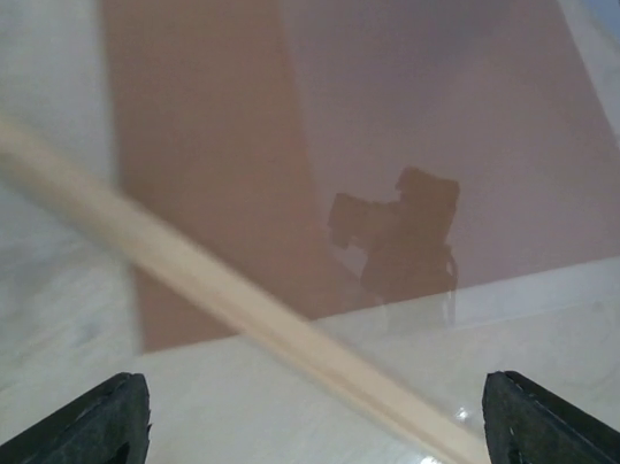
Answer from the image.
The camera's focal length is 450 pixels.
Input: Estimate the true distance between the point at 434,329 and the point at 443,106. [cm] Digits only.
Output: 17.1
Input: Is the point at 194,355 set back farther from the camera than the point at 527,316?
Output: No
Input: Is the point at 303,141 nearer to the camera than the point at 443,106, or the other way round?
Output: point at 303,141
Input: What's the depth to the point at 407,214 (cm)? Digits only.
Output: 30.3
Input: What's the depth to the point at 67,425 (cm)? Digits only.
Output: 6.8
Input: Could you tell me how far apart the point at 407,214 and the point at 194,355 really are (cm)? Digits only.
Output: 16.3
